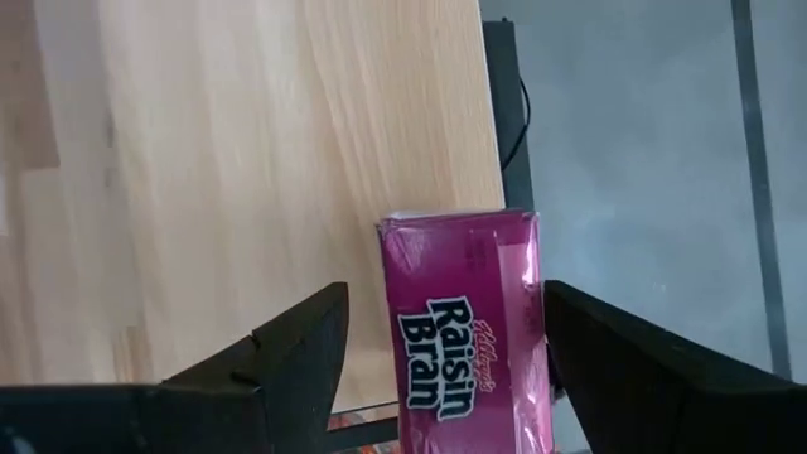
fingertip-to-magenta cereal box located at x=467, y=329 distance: 1.1 centimeters
